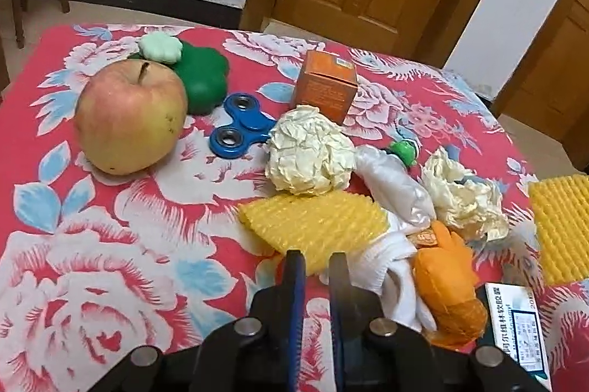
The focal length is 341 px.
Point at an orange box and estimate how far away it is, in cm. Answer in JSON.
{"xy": [325, 85], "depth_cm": 25.4}
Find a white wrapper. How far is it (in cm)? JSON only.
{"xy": [395, 181], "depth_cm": 21.6}
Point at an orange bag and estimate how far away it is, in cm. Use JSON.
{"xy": [450, 278], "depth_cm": 14.9}
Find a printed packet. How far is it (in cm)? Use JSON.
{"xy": [519, 322], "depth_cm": 18.2}
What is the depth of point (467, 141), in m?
0.353
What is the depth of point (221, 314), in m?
0.161
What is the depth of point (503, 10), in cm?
125.6
